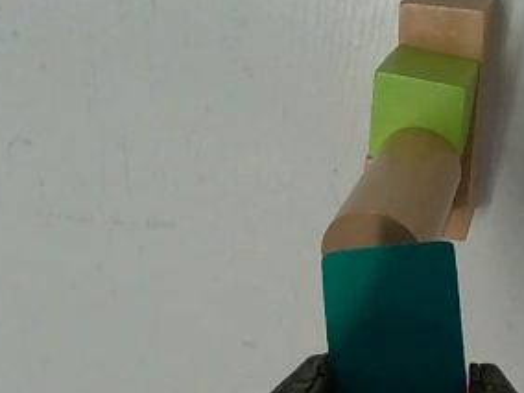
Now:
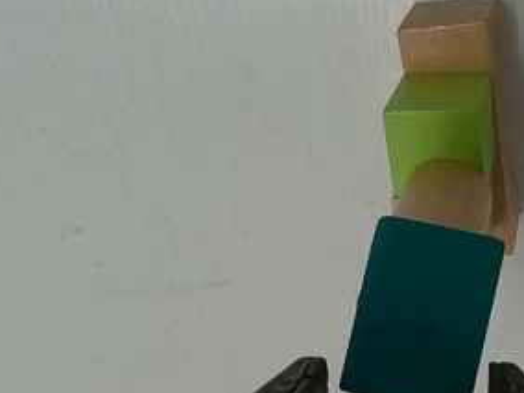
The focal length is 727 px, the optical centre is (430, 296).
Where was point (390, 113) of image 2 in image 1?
[381, 74]
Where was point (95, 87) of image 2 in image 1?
[81, 0]
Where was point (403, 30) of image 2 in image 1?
[405, 3]
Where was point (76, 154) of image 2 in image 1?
[45, 64]
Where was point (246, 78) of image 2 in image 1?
[238, 23]
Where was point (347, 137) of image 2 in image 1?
[326, 101]
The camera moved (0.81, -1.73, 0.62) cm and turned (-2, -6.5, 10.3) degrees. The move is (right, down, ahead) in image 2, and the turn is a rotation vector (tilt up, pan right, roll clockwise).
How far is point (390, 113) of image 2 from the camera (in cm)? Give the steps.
In image 1: (381, 74)
Lens distortion: small
With the camera's turn undone = (381, 74) rotated by (2, 6.5, -10.3) degrees = (422, 52)
Parallax in y = 52 - 113 = -61 px
Pixels from centre = 52 - 296 = -244 px
Depth = (focal length * move down - pixels from centre * move ahead) / parallax = (727 * (-1.73) - (-244) * 0.62) / (-61) = (-1257.71 - (-151.28)) / (-61) = -1106.43 / (-61) = 18.1 cm
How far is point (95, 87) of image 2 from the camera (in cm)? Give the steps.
In image 1: (81, 0)
Lens distortion: small
With the camera's turn undone = (81, 0) rotated by (2, 6.5, -10.3) degrees = (127, 44)
Parallax in y = 44 - 87 = -43 px
Pixels from centre = 44 - 296 = -252 px
Depth = (focal length * move down - pixels from centre * move ahead) / parallax = (727 * (-1.73) - (-252) * 0.62) / (-43) = (-1257.71 - (-156.24)) / (-43) = -1101.47 / (-43) = 25.6 cm
